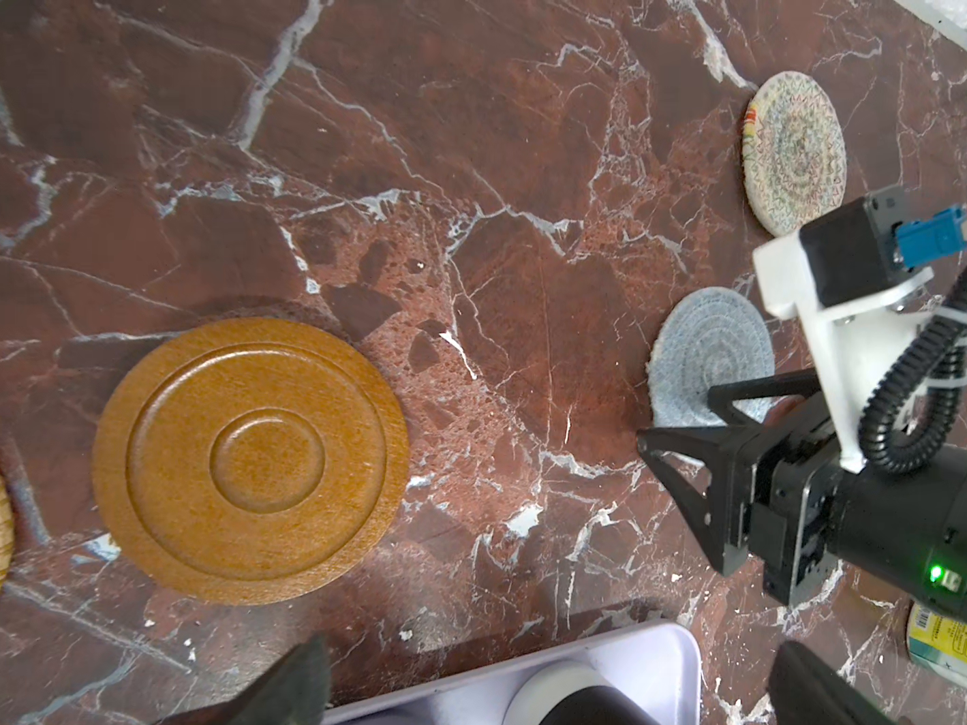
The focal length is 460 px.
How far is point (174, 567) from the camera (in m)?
0.17
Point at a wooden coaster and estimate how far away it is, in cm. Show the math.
Pixel: (252, 458)
Edge pixels: (250, 319), (250, 604)
Apparent size = 604 - 319 = 285 px
True size ≈ 10.7 cm
Depth = focal length × true size / apparent size = 460 × 10.7 / 285 = 17.3 cm
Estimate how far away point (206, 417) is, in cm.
17.9
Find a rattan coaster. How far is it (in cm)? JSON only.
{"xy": [792, 143], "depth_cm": 31.9}
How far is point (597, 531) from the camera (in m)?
0.27
